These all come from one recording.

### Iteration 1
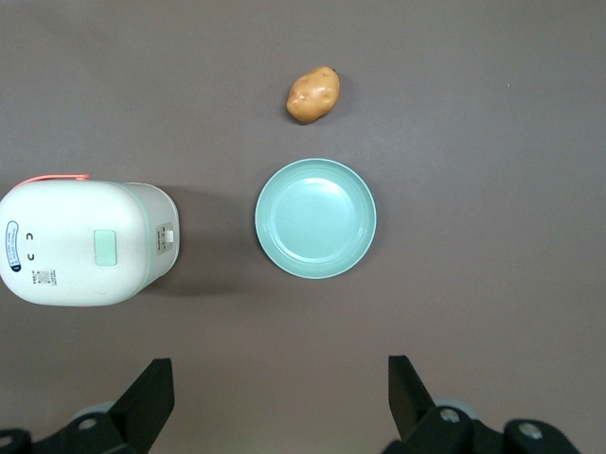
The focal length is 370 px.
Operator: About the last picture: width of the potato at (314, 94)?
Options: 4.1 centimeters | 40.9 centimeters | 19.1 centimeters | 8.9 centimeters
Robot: 8.9 centimeters

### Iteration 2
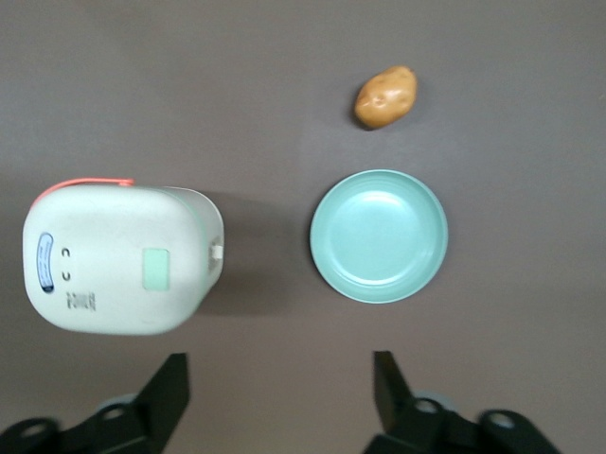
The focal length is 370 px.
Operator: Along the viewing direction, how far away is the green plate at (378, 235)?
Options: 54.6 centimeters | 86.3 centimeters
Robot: 54.6 centimeters
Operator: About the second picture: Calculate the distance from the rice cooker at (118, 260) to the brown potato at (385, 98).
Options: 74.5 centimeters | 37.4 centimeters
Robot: 37.4 centimeters
